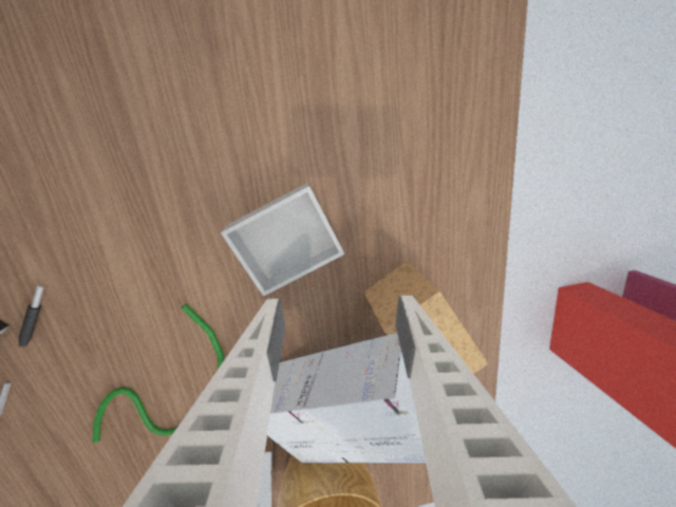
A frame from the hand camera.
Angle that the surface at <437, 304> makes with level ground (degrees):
0
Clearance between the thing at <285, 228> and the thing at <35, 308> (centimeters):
13.8
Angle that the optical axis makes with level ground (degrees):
69
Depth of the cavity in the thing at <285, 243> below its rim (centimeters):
2.0
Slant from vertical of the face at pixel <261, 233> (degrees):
90
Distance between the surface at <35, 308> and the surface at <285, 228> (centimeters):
19.1
